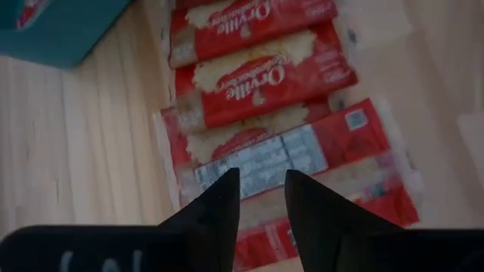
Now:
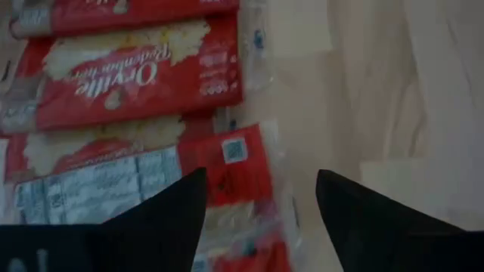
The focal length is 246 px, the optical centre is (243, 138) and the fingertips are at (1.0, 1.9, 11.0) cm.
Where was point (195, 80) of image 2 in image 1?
[317, 74]
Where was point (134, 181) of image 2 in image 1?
[283, 153]
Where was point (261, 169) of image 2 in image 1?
[379, 130]
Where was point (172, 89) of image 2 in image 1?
[301, 83]
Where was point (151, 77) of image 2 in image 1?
[281, 77]
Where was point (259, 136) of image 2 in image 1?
[372, 106]
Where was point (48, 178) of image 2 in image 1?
[217, 161]
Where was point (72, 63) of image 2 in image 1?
[216, 79]
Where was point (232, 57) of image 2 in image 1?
[340, 52]
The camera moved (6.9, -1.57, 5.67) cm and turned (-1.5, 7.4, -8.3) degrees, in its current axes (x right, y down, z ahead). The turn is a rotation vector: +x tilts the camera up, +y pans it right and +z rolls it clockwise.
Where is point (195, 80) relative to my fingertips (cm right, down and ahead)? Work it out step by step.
Same point in image 1: (317, 74)
Lens distortion: small
Without the rotation = (317, 74) rotated by (1.5, -7.4, 8.3) degrees = (293, 78)
Shift in x = 293 - 195 = 98 px
Pixels from centre = 293 - 243 = 50 px
Depth = (focal length × move right - pixels from centre × move ahead) / shift = (246 × 6.9 - 50 × 5.67) / 98 = (1697.4 - 283.5) / 98 = 1413.9 / 98 = 14.4 cm
Right of the camera = (x - centre x) × depth / focal length = (195 - 243) × 14.4 / 246 = -2.8 cm
Down from the camera = (y - centre y) × depth / focal length = (80 - 138) × 14.4 / 246 = -3.4 cm
From the fingertips = (right, down, depth) - fingertips = (-2.8, -3.4, 14.4) - (1.0, 1.9, 11.0) = (-3.8, -5.3, 3.4) cm
Would closing now pinch that exact spot? no
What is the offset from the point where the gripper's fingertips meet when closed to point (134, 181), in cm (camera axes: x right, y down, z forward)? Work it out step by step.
Same point in image 1: (283, 153)
Lens distortion: small
Without the rotation = (283, 153) rotated by (1.5, -7.4, 8.3) degrees = (249, 150)
Shift in x = 249 - 134 = 115 px
Pixels from centre = 249 - 243 = 6 px
Depth = (focal length × move right - pixels from centre × move ahead) / shift = (246 × 6.9 - 6 × 5.67) / 115 = (1697.4 - 34.02) / 115 = 1663.38 / 115 = 14.5 cm
Right of the camera = (x - centre x) × depth / focal length = (134 - 243) × 14.5 / 246 = -6.4 cm
Down from the camera = (y - centre y) × depth / focal length = (181 - 138) × 14.5 / 246 = 2.5 cm
From the fingertips = (right, down, depth) - fingertips = (-6.4, 2.5, 14.5) - (1.0, 1.9, 11.0) = (-7.4, 0.6, 3.5) cm
Would closing now pinch that exact spot? no
